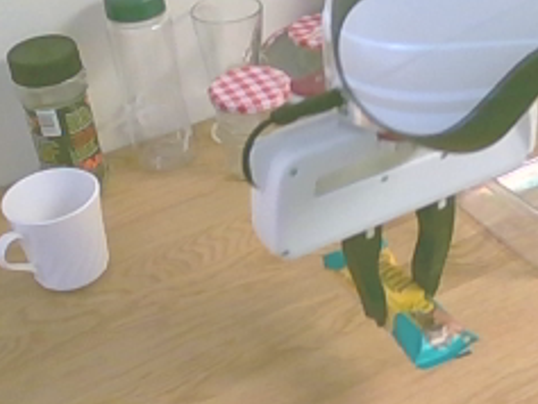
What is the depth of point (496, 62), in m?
0.344
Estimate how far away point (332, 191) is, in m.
0.541
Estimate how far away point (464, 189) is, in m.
0.592
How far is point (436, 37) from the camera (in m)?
0.349
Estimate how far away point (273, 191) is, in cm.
51.9
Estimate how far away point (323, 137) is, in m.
0.529
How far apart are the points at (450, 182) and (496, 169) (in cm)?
3.7
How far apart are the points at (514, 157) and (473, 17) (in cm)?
27.2
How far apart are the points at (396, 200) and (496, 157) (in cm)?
7.8
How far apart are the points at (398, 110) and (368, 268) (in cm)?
23.8
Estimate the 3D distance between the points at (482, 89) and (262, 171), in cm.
19.7
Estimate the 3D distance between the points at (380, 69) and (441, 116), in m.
0.032
